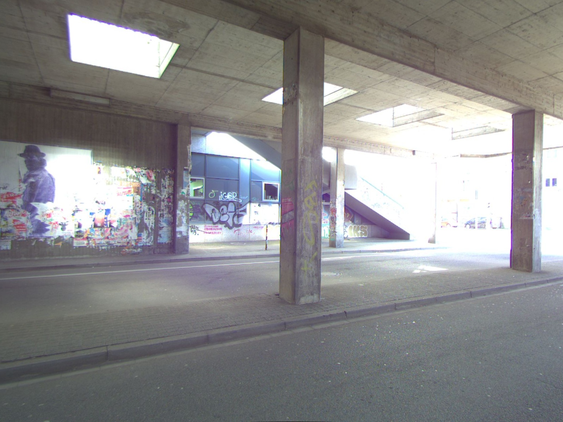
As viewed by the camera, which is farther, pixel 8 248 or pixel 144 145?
pixel 144 145

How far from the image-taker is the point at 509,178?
30.3 ft

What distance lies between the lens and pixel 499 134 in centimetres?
1455

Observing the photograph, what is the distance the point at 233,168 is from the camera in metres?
17.3

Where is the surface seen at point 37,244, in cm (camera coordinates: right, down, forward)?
(-726, 97, 1062)

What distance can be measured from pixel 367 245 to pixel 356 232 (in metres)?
5.23

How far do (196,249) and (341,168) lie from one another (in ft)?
24.2

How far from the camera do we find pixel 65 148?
35.9ft

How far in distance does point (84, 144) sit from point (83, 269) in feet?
13.9

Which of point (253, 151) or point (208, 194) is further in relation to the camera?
point (253, 151)

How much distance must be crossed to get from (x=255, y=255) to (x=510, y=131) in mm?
8794

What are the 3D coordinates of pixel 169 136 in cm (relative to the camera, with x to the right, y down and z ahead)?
(-395, -252, 1247)

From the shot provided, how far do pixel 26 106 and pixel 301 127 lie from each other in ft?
31.2

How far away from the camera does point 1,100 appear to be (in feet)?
33.5

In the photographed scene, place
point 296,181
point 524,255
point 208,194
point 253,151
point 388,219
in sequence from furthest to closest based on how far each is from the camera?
point 388,219
point 253,151
point 208,194
point 524,255
point 296,181

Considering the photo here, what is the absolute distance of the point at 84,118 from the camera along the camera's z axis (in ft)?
36.7

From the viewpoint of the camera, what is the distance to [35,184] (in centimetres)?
1060

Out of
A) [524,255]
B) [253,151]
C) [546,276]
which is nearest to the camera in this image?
[546,276]

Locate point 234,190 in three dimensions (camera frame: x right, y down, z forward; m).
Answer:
(-2.31, -0.97, 17.40)

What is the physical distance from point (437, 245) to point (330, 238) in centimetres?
607

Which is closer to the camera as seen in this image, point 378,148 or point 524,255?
point 524,255

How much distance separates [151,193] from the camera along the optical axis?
12.2 meters

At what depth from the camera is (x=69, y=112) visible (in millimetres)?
11070
